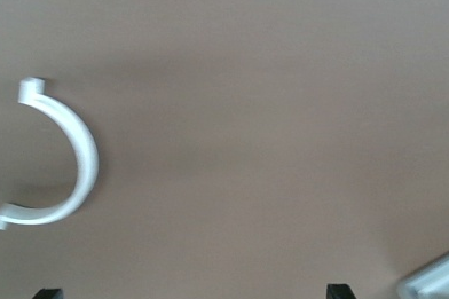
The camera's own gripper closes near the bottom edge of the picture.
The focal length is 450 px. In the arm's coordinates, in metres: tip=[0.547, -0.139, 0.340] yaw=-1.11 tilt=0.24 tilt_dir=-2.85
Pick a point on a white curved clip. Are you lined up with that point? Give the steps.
White curved clip: at (32, 95)
Where the gripper would land: (228, 84)
Offset right in the image ≈ -0.219 m
Offset up in the image ≈ -0.006 m
Image right, in the arm's axes = (cos(yaw), sin(yaw)) = (cos(-1.11), sin(-1.11)) = (0.445, -0.896)
Image up, in the arm's axes = (-sin(yaw), cos(yaw)) = (0.896, 0.445)
Move = offset right × image right + offset up × image up = -0.219 × (0.445, -0.896) + (-0.006) × (0.896, 0.445) = (-0.103, 0.194) m
New position = tip + move = (0.547, -0.139) + (-0.103, 0.194) = (0.444, 0.055) m
Distance to move = √((-0.103)² + 0.194²) = 0.220 m
Lined up (within 0.02 m)? 0.220 ≥ 0.02, so no
